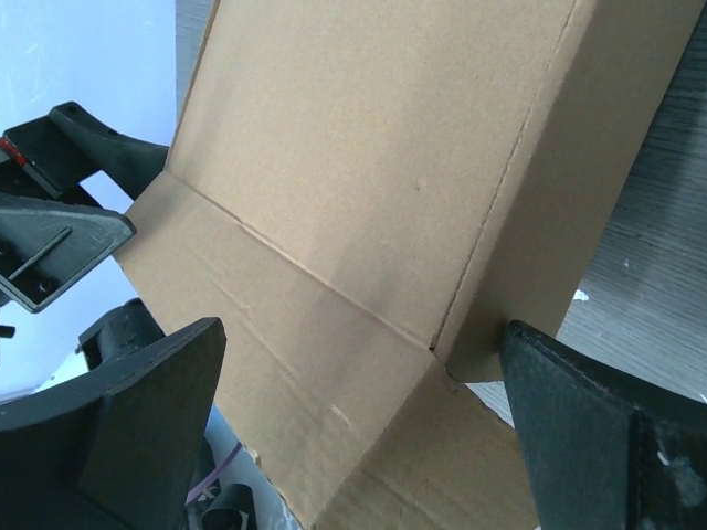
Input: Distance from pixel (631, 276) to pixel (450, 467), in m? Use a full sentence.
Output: From pixel (450, 467) to pixel (631, 276) it is 0.124m.
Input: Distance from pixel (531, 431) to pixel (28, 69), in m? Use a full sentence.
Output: From pixel (28, 69) to pixel (531, 431) it is 0.716m.
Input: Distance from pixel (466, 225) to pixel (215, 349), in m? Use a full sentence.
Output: From pixel (215, 349) to pixel (466, 225) it is 0.082m.
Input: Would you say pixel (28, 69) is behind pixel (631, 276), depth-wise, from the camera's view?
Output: yes
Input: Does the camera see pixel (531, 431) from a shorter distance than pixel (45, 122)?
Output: yes
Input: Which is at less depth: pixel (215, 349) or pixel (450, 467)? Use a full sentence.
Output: Of pixel (215, 349) and pixel (450, 467), the one in front from the camera's view is pixel (450, 467).
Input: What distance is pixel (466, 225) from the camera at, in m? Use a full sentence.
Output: Pixel (466, 225) sits 0.130m from the camera.
